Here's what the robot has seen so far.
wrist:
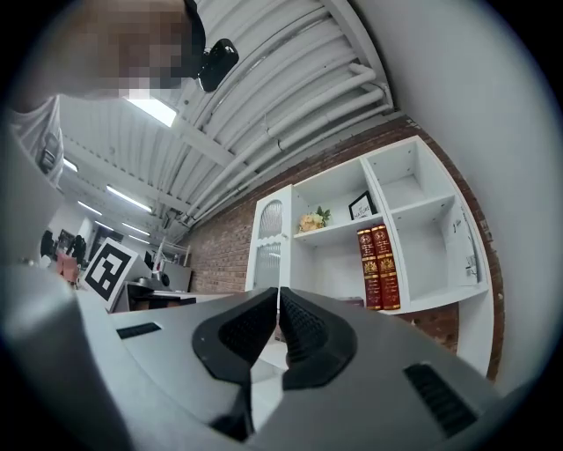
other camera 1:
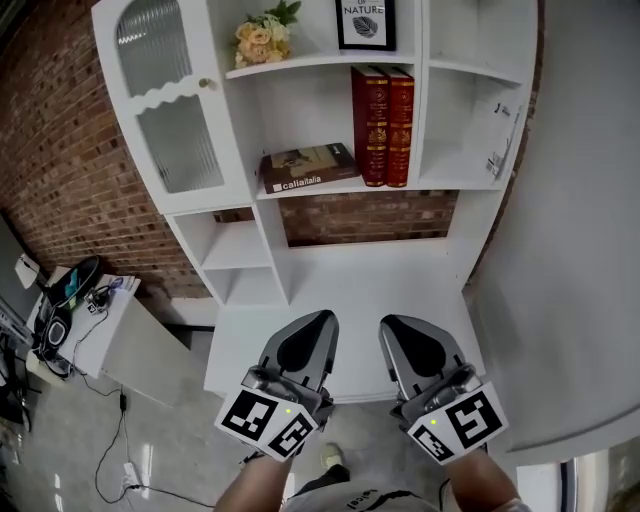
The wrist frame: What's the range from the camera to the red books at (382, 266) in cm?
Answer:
Looks like 34.2 centimeters.
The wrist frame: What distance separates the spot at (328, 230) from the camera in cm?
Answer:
The depth is 52.4 centimeters.
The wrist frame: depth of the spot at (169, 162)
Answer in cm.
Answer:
I'd say 169.1 centimeters.
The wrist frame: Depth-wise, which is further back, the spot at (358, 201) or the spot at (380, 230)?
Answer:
The spot at (358, 201) sits farther back.
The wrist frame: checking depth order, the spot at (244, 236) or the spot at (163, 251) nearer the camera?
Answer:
Going with the spot at (244, 236).
